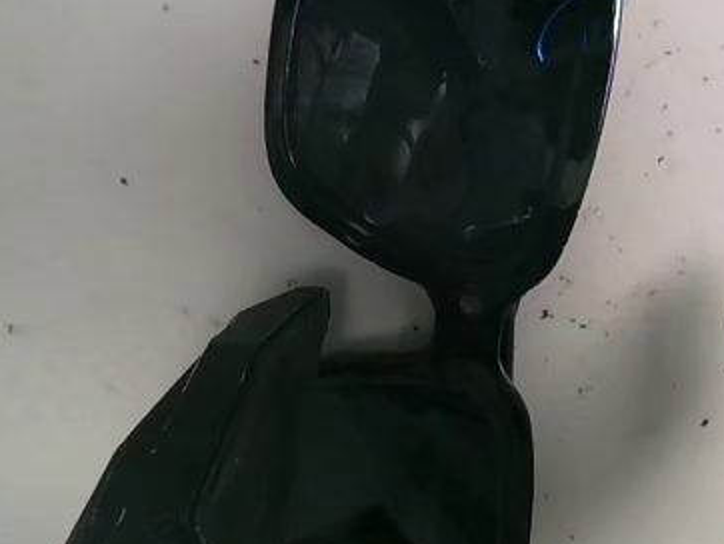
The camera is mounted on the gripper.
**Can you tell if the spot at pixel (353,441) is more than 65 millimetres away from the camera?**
yep

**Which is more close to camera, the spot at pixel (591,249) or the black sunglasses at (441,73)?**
the black sunglasses at (441,73)

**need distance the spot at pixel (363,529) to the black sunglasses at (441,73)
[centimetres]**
around 8.4 centimetres

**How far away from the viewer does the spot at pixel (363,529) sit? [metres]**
around 0.148 metres

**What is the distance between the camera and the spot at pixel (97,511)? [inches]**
around 3.2 inches

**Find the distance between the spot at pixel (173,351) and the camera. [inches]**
around 5.7 inches

